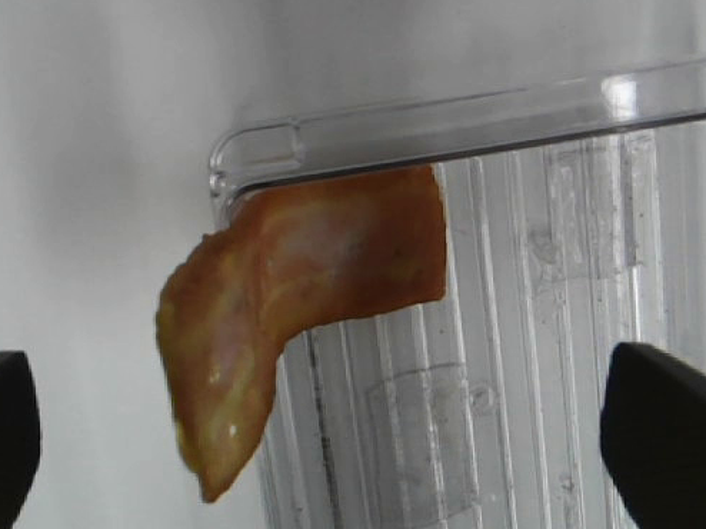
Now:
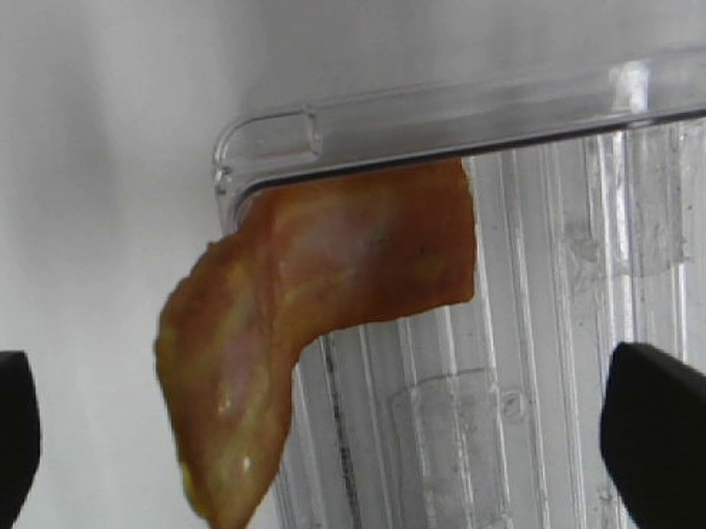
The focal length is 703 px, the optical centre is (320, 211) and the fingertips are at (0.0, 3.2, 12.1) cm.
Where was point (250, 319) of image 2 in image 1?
[239, 305]
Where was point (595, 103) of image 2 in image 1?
[557, 116]
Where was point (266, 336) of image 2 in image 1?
[253, 323]
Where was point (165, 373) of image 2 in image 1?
[164, 341]
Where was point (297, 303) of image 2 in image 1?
[283, 299]
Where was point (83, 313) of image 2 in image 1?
[87, 310]
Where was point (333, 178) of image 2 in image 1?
[316, 181]
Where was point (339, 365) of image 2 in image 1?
[321, 359]
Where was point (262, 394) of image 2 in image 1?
[248, 372]
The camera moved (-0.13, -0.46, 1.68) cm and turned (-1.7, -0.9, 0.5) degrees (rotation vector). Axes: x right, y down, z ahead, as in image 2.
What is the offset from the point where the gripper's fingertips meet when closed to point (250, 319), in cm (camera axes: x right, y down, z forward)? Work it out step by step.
Match in image 1: (239, 305)
Lens distortion: small
Without the rotation = (239, 305) rotated by (1.7, 0.9, -0.5) degrees = (251, 284)
Parallax in y = 284 - 319 = -35 px
Pixels from centre = 284 - 211 = 73 px
Depth = (focal length * move down - pixels from centre * move ahead) / parallax = (703 * (-0.46) - 73 * 1.68) / (-35) = (-323.38 - 122.64) / (-35) = -446.02 / (-35) = 12.7 cm
Right of the camera = (x - centre x) * depth / focal length = (250 - 320) * 12.7 / 703 = -1.3 cm
Down from the camera = (y - centre y) * depth / focal length = (319 - 211) * 12.7 / 703 = 2.0 cm
From the fingertips = (right, down, depth) - fingertips = (-1.3, 2.0, 12.7) - (0.0, 3.2, 12.1) = (-1.3, -1.2, 0.6) cm
Would the fingertips close on that exact spot? maybe
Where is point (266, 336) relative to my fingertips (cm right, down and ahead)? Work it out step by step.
Match in image 1: (253, 323)
Lens distortion: small
Without the rotation = (253, 323) rotated by (1.7, 0.9, -0.5) degrees = (265, 302)
Parallax in y = 302 - 336 = -34 px
Pixels from centre = 302 - 211 = 91 px
Depth = (focal length * move down - pixels from centre * move ahead) / parallax = (703 * (-0.46) - 91 * 1.68) / (-34) = (-323.38 - 152.88) / (-34) = -476.26 / (-34) = 14.0 cm
Right of the camera = (x - centre x) * depth / focal length = (266 - 320) * 14.0 / 703 = -1.1 cm
Down from the camera = (y - centre y) * depth / focal length = (336 - 211) * 14.0 / 703 = 2.5 cm
From the fingertips = (right, down, depth) - fingertips = (-1.1, 2.5, 14.0) - (0.0, 3.2, 12.1) = (-1.1, -0.7, 1.9) cm
Would the fingertips close on that exact spot? no
